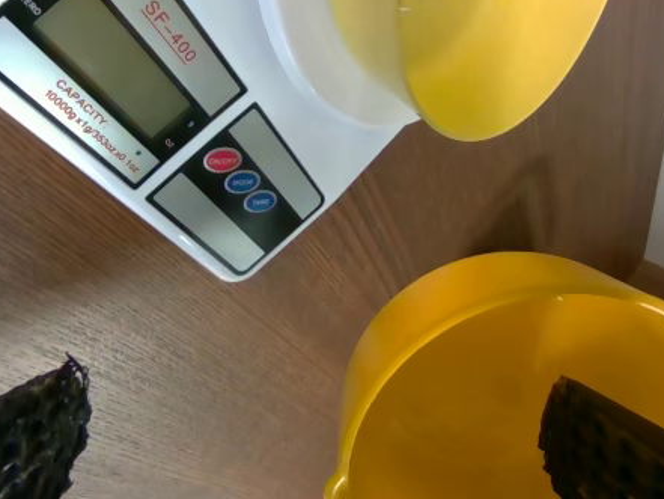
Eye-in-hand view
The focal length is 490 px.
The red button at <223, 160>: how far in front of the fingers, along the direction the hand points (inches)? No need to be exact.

Roughly 5 in

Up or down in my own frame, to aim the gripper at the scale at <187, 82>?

Up

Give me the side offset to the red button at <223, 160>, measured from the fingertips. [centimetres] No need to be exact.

Left: 4 cm

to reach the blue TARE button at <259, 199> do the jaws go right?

No

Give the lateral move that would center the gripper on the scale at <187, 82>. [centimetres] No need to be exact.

Left: 5 cm

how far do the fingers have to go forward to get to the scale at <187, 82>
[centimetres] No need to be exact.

Roughly 10 cm

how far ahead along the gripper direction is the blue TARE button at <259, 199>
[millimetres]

Roughly 127 mm

